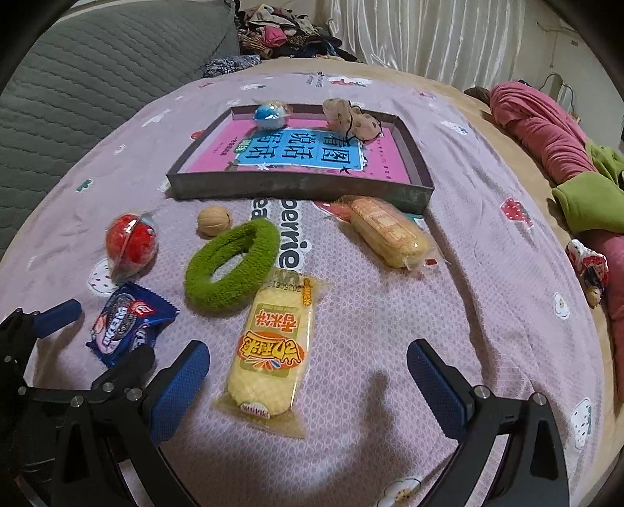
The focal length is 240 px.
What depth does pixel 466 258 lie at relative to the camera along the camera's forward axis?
18.9cm

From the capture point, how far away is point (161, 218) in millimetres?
225

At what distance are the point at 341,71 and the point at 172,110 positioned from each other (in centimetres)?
72.8

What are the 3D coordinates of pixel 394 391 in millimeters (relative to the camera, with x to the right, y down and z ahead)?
(52, 73, 127)

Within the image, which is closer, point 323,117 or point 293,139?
point 293,139

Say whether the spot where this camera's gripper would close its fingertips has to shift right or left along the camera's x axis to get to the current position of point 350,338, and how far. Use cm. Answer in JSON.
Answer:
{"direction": "right", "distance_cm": 2.5}

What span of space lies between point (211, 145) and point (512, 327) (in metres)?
0.438

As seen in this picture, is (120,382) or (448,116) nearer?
(120,382)

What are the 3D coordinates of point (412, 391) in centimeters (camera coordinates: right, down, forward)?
(6.4, 7.4, 12.7)

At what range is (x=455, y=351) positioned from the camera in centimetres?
14.2

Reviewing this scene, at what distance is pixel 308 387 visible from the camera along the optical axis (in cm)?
13.0

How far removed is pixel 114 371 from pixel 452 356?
0.215 meters

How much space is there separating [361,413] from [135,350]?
14.2cm

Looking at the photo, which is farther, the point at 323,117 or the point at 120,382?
the point at 323,117

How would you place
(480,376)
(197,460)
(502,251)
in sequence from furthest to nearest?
(502,251), (480,376), (197,460)

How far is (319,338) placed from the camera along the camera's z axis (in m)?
0.149

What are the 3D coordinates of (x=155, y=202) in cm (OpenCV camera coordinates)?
(-19.0, -8.6, 24.1)

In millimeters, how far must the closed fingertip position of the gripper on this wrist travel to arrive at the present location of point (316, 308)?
34

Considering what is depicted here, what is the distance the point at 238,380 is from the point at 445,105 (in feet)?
2.774

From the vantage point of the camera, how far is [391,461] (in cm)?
10.2

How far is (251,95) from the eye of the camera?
44.1cm

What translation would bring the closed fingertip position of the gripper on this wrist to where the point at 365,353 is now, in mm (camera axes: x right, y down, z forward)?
(34, 14, 13)

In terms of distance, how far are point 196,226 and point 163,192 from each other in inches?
3.81

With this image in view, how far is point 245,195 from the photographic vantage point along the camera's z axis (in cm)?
24.7

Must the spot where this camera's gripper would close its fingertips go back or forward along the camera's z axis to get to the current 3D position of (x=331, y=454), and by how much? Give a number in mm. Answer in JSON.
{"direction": "back", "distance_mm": 24}

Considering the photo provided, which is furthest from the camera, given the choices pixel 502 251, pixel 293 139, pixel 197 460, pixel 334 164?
pixel 293 139

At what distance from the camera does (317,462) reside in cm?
10.2
